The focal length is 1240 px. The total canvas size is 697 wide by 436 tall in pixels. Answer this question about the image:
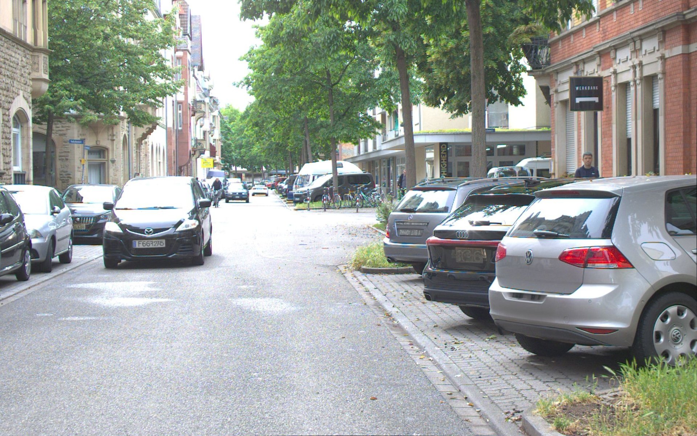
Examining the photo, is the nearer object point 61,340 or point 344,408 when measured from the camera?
point 344,408

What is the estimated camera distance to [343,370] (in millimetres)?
10082

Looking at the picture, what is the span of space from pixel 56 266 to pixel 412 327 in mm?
9596

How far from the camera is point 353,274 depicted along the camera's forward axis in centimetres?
1959

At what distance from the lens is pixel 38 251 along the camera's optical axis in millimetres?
19208

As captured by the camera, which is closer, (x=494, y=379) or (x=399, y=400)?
(x=399, y=400)

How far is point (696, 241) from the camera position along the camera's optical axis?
9.03 m

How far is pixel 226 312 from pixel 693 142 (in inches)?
493

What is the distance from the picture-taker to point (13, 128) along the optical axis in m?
32.9

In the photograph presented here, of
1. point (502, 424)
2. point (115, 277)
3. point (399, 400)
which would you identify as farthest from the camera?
point (115, 277)

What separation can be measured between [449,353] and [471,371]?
0.99m

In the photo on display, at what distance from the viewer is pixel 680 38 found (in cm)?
2439

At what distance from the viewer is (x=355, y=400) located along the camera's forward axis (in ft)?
28.7

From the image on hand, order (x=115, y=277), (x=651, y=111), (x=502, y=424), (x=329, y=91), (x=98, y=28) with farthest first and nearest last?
(x=329, y=91), (x=98, y=28), (x=651, y=111), (x=115, y=277), (x=502, y=424)

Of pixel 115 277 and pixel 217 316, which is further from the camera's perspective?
pixel 115 277

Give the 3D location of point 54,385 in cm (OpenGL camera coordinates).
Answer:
(-221, -129, -940)

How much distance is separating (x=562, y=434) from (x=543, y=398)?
5.10 feet

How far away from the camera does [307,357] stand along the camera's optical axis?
1076 cm

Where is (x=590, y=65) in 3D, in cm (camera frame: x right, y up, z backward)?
(624, 376, -3172)

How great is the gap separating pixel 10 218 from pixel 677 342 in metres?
10.8

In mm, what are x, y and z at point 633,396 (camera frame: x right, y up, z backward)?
(1737, -1097, -7523)

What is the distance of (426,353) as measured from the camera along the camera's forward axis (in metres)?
11.0

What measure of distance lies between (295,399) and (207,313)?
568cm
